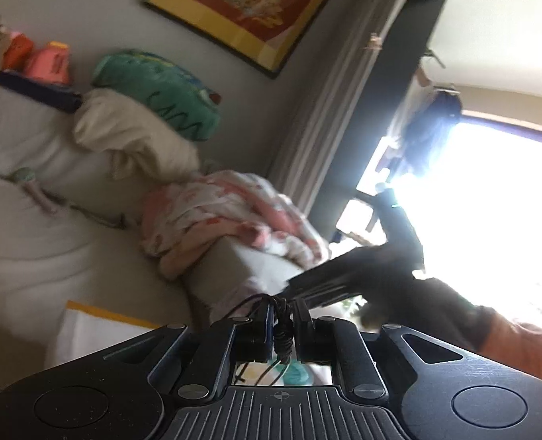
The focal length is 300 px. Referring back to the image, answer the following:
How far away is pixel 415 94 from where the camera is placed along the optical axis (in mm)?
1779

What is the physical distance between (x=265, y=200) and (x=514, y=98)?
264.2 cm

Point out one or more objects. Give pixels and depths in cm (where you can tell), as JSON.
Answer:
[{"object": "green-lidded jar", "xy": [296, 374]}, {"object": "black cord", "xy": [282, 337]}, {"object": "orange sleeve", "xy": [539, 360]}, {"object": "pink patterned blanket", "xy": [224, 217], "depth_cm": 74.9}, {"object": "green cushion", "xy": [159, 90], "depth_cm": 84.9}]

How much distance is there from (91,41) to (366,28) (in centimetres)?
108.8

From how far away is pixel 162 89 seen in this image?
854 millimetres

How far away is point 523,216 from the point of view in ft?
5.975

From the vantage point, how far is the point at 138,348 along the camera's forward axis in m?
0.074

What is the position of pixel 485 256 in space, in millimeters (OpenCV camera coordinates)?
(1816, 288, 2041)

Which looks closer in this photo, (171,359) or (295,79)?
(171,359)

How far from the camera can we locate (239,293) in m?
0.508

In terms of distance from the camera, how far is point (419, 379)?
0.058m

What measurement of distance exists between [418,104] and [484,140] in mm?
1010

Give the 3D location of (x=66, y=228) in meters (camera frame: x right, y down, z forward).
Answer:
(-0.543, 0.017, 0.657)

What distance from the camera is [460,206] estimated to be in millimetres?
2306

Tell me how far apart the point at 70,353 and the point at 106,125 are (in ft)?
2.346

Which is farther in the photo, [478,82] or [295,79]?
[478,82]

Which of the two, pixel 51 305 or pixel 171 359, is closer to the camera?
pixel 171 359

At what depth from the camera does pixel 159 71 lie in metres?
0.859
